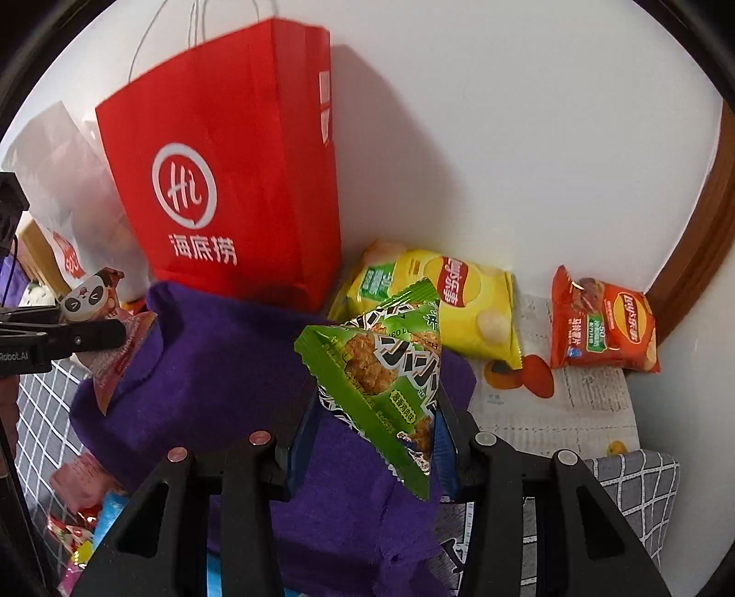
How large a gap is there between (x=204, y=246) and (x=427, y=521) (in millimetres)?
286

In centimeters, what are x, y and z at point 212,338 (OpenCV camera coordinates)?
(-17.0, 2.7, 26.2)

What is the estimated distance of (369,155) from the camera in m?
0.25

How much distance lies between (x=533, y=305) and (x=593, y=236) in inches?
4.79

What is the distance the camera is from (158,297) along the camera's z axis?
0.26m

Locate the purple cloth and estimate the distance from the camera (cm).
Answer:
(221,368), 24.0 cm

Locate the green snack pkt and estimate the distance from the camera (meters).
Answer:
(386, 377), 0.093 meters

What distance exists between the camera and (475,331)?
0.816 feet

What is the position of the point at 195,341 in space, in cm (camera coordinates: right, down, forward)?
(-19.0, 3.1, 25.9)

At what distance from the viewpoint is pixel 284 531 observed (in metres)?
0.15

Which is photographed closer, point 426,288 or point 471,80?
point 426,288

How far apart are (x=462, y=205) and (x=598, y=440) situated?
0.28m

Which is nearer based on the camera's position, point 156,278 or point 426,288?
point 426,288

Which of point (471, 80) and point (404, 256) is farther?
point (404, 256)

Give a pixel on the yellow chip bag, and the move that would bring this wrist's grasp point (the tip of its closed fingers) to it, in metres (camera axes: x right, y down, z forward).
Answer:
[460, 303], offset (0.080, -0.045, 0.130)

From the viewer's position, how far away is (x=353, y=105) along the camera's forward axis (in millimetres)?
215

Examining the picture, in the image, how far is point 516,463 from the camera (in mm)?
65

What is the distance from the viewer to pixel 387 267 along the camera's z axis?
0.902 feet

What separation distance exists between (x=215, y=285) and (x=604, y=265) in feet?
1.53

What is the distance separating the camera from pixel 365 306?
0.834ft
